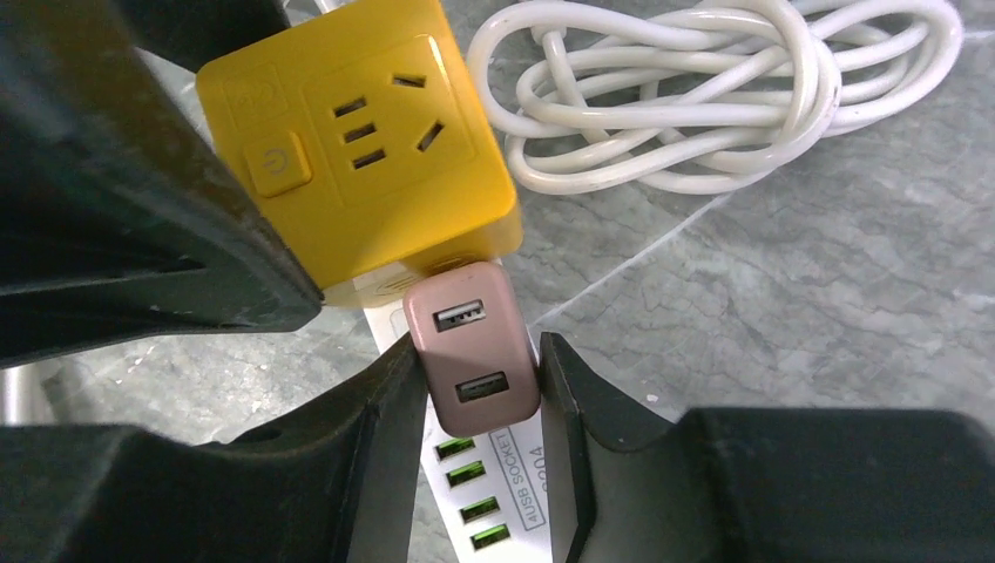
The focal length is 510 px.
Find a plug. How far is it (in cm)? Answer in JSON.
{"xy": [461, 307], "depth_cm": 12.2}
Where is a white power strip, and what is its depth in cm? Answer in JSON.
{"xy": [506, 452], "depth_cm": 17.0}
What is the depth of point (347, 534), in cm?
7.6
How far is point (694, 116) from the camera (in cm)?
16.7
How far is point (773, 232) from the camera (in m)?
0.202
